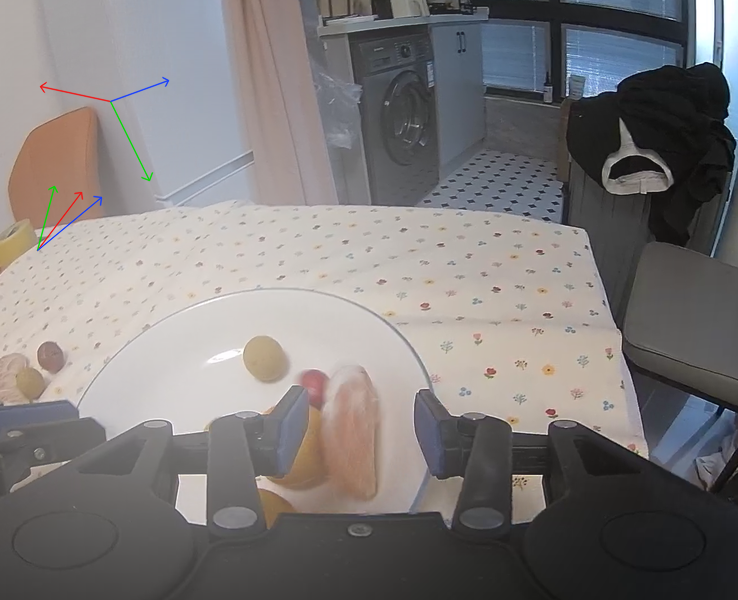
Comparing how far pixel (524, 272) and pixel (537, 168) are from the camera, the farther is pixel (537, 168).
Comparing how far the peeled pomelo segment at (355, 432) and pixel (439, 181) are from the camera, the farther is pixel (439, 181).
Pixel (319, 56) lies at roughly 129.0 centimetres from the camera.
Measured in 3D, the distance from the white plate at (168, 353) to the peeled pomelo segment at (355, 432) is 17.5 centimetres.
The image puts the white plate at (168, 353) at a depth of 25.4 centimetres.
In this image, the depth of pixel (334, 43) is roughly 132.7 centimetres.
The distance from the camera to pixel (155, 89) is 85.0 centimetres.
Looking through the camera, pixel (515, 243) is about 35.9 centimetres away.
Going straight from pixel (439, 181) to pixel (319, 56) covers 106.7 centimetres.
